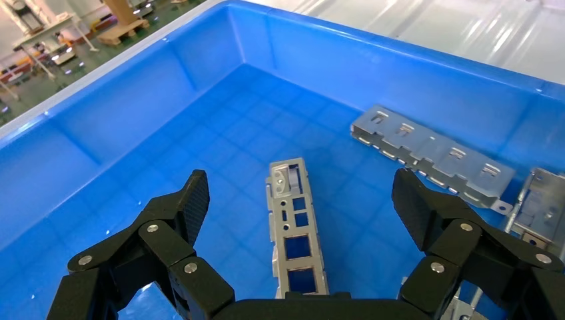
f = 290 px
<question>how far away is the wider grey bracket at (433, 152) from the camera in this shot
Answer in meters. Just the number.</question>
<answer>0.212</answer>
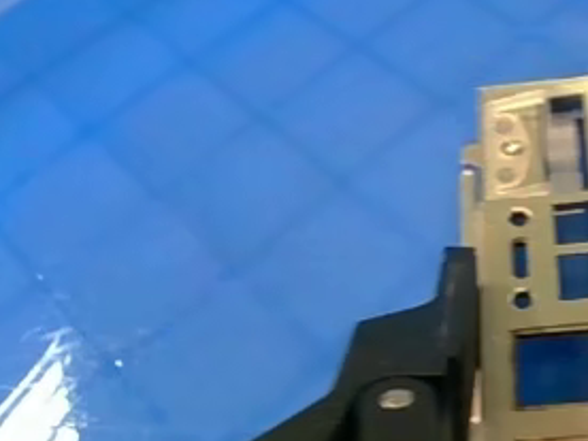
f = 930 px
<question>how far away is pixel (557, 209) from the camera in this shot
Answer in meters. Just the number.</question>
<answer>0.172</answer>
